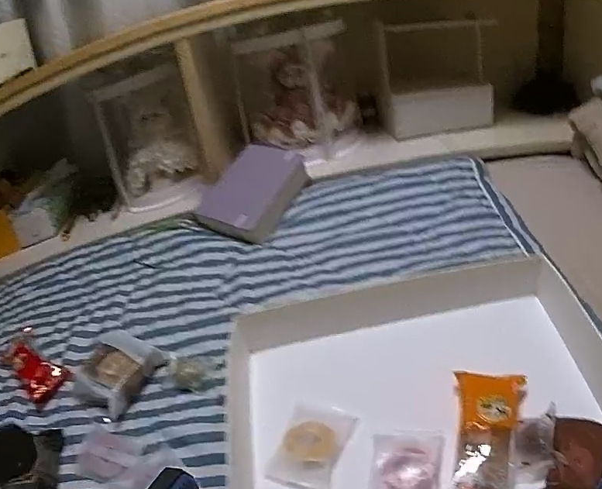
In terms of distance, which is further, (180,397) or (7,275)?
(7,275)

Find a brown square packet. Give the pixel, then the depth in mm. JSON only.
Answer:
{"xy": [576, 466], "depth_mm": 280}

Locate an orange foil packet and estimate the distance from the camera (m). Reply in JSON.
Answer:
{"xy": [483, 439], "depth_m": 0.311}

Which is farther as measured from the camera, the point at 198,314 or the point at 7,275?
the point at 7,275

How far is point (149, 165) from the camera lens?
0.73 m

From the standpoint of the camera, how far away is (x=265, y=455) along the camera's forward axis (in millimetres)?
371

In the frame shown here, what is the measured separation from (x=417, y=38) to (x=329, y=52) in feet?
0.51

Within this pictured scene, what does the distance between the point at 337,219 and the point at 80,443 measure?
0.40 m

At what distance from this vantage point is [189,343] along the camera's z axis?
48.7cm

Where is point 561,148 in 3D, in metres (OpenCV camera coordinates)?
(0.408, -0.172, 0.682)

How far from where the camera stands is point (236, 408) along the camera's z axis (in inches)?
15.07

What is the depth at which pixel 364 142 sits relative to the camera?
0.76m

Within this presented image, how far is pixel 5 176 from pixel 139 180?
33.7 centimetres

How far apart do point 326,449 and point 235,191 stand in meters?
0.38

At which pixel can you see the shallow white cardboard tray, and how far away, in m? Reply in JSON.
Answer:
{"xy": [390, 299], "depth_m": 0.447}

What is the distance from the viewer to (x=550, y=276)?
1.358 feet

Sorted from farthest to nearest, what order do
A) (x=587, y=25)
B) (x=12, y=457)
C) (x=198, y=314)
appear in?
(x=587, y=25), (x=198, y=314), (x=12, y=457)

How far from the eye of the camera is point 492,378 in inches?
13.93

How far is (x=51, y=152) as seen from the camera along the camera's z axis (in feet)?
2.92

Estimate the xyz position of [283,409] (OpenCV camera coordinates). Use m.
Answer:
(-0.018, 0.143, 0.403)
